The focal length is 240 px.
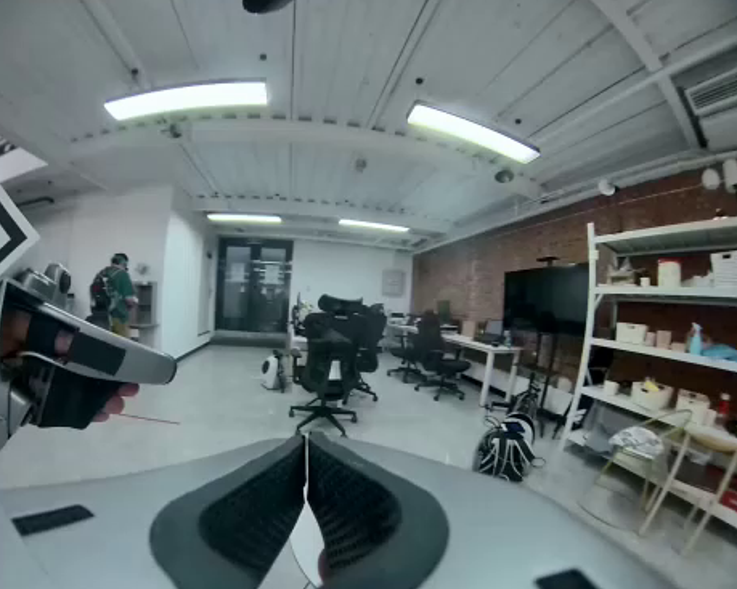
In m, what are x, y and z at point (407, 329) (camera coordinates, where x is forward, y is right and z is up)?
(4.738, 0.755, -0.675)

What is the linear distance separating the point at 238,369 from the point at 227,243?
9.110 feet

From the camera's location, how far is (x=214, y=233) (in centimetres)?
409.9

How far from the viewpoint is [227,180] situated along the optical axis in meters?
2.771

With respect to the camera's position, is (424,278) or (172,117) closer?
(172,117)

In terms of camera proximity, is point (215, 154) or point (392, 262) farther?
point (392, 262)

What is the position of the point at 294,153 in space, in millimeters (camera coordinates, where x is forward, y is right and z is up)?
(2412, -747, 1580)

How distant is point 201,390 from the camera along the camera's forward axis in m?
2.076

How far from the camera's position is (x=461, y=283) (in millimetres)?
4329

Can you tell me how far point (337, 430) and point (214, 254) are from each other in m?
4.155

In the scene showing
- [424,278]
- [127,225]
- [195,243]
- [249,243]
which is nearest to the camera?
[127,225]

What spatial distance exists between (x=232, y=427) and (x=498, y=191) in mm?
4180

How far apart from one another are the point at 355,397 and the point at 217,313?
3.414 m

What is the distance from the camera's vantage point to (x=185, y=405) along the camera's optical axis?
5.612 feet

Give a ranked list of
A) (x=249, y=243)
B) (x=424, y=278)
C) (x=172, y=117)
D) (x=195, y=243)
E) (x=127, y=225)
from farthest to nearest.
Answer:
1. (x=424, y=278)
2. (x=249, y=243)
3. (x=195, y=243)
4. (x=127, y=225)
5. (x=172, y=117)

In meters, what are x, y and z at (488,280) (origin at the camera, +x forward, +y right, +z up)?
(3.718, 1.860, 0.236)

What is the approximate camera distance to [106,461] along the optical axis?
721mm

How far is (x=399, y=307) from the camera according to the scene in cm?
559.5

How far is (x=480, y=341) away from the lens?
3217mm

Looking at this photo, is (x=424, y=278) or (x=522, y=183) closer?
(x=522, y=183)

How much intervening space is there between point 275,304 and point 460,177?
3.898 m

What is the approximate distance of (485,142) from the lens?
5.887ft

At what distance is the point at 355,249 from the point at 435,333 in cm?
265.8
